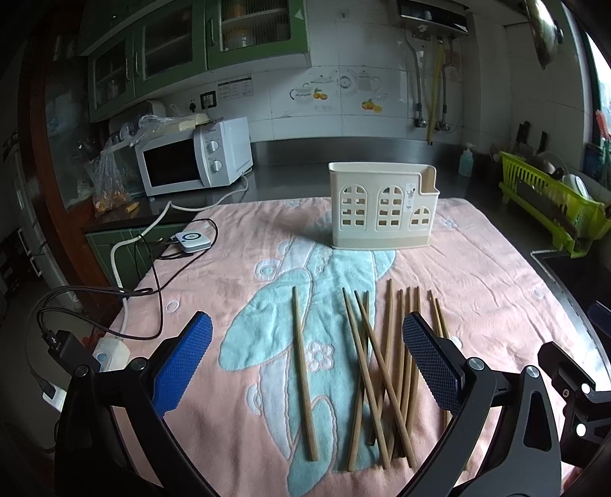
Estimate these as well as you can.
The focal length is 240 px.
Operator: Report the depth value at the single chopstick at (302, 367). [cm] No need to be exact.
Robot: 23 cm
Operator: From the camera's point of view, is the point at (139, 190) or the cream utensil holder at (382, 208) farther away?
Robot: the point at (139, 190)
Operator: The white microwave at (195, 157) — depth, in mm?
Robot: 753 mm
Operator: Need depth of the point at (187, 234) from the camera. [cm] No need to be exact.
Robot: 47 cm
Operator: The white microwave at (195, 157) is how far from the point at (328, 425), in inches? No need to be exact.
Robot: 35 in
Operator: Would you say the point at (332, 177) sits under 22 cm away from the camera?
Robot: nope
